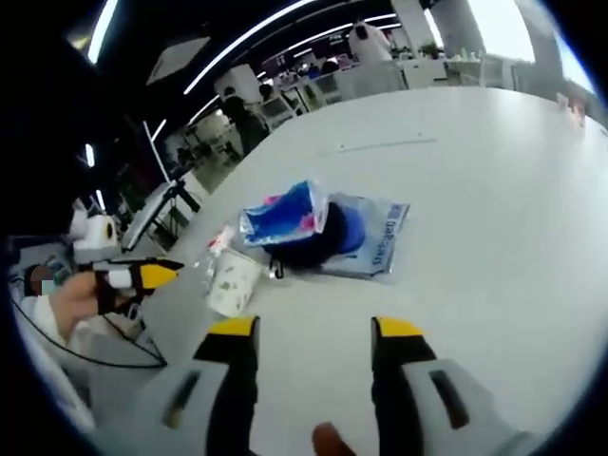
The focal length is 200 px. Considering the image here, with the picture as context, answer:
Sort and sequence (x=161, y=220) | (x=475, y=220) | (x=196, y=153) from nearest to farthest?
(x=475, y=220)
(x=161, y=220)
(x=196, y=153)

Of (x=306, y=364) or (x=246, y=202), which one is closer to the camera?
(x=306, y=364)

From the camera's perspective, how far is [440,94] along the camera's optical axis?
0.522 m

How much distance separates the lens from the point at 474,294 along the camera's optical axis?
0.469 ft

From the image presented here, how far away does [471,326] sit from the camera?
0.411 ft

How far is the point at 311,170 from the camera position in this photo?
44.9cm

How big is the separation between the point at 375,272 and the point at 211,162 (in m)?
5.400

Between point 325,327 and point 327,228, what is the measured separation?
12.3 centimetres

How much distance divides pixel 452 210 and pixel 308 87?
391.0 cm

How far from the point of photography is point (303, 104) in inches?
120.52

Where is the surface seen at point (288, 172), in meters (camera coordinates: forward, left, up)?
(0.498, 0.062, 0.151)

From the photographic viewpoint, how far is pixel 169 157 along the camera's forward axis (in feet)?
13.773

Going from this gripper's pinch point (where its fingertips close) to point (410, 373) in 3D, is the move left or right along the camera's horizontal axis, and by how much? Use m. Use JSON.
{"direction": "right", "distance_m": 0.024}

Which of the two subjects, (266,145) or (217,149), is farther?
(217,149)

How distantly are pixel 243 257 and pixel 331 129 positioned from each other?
1.761 feet

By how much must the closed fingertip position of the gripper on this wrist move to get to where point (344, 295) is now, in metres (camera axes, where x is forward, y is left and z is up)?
(0.086, -0.024, -0.018)

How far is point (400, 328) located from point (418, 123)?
1.693 feet

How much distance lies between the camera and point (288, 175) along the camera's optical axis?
48.5 centimetres

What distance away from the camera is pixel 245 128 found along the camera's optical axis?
318.1 centimetres

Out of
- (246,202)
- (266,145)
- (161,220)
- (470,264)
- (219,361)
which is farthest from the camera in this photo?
(161,220)

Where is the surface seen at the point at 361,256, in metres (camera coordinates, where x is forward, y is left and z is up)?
(0.229, -0.058, -0.030)

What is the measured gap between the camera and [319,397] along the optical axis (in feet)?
0.470

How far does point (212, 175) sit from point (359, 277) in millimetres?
4874

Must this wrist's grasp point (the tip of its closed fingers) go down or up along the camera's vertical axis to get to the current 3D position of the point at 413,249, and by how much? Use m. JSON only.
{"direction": "up", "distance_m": 0.034}

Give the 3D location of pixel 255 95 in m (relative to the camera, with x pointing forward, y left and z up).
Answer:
(4.046, 1.453, 3.431)

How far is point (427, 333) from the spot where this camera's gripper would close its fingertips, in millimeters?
106

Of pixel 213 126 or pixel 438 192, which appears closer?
pixel 438 192
